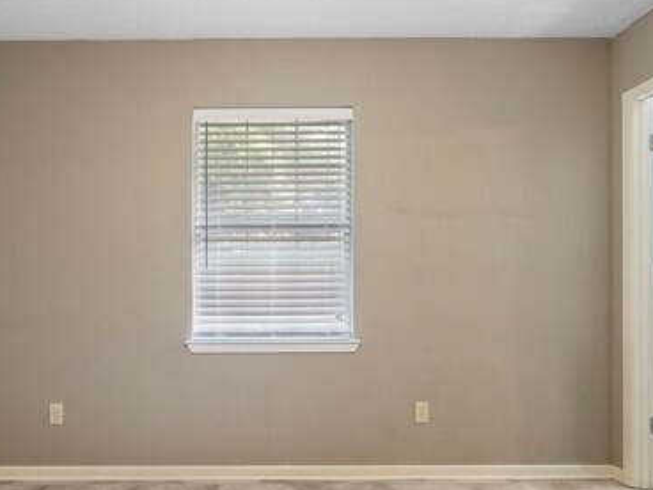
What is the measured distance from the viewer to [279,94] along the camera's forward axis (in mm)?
3327

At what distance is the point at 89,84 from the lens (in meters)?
3.21

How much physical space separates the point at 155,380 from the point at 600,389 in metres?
2.61

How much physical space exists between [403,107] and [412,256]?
0.87m

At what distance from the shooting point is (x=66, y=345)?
3.10m

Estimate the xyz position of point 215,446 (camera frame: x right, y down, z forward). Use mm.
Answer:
(-653, 1179, 3155)

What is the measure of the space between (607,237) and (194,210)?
2.42 m

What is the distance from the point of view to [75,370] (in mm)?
3095

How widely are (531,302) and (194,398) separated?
2.05 metres

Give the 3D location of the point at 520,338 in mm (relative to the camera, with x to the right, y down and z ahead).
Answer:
(1119, 553, 3397)

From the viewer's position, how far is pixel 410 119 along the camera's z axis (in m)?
3.41

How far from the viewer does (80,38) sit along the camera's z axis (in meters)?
3.19

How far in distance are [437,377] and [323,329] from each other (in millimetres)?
717

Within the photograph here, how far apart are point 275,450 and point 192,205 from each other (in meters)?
1.51

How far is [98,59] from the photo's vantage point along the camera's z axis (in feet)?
10.6

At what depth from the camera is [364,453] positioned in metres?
3.24

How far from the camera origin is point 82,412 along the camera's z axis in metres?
3.08

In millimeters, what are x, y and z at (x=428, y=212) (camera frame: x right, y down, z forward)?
(579, -184, 3381)
